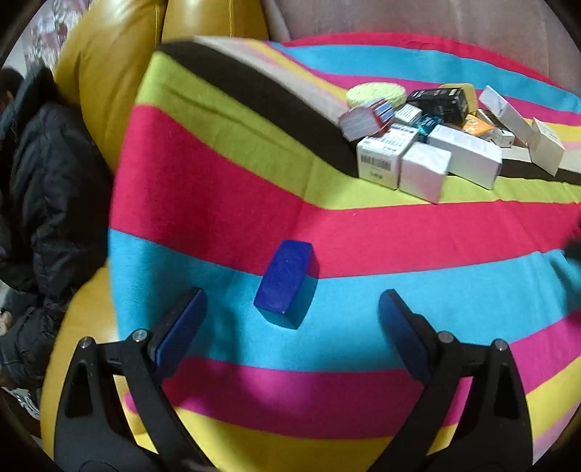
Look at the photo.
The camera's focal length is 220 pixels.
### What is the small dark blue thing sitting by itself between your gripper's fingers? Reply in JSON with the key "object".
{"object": "rectangular block"}

### How much distance separates the camera from the dark blue block seen at [285, 281], in centimeters?
11.9 cm

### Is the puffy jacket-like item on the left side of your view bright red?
No, the puffy item on the left is black.

### Checking: how far is the striped cloth seen at [218, 203] from my camera right now, in centimeters?
13.1 cm

### Do you think the spot seen at [440, 104] or point [254, 126] is closer to the camera?
point [254, 126]

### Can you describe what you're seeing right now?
I see my black gripper over a brightly striped cloth, with a small block lying between its fingers and a cluster of small boxes and other items farther back.

